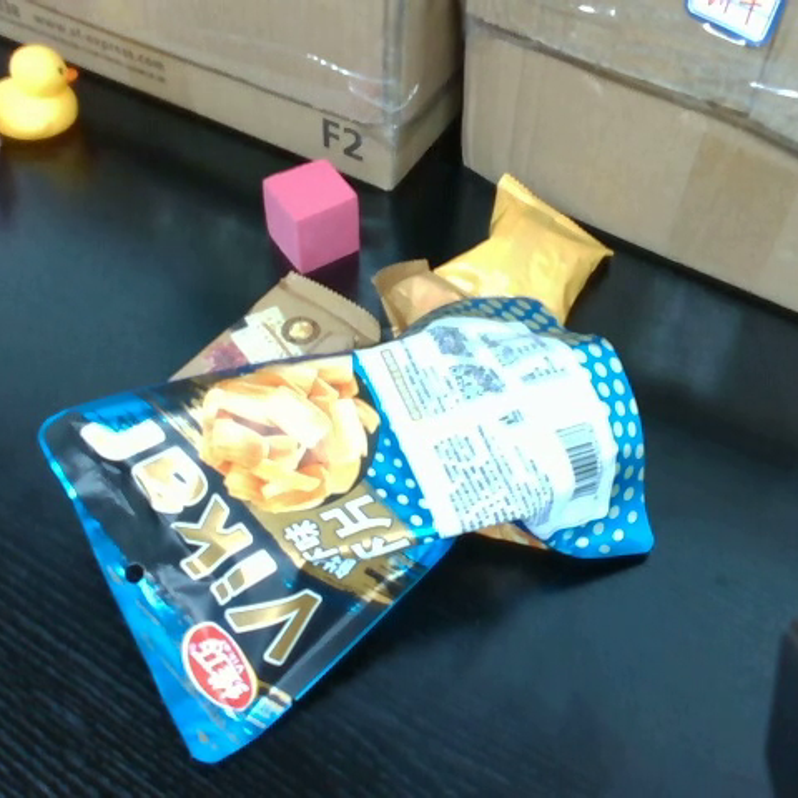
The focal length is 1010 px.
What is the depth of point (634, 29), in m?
0.460
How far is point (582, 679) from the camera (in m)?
0.410
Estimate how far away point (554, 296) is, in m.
0.507
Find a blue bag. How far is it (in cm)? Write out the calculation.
Position in the image: (369, 497)
Endpoints: (115, 598), (616, 354)
Span in the image = sqrt((616 - 115)^2 + (598 - 354)^2) = 557 px
Actual span: about 23.1 cm
Depth = focal length * actual span / span in the image = 1010 * 23.1 / 557 = 41.9 cm
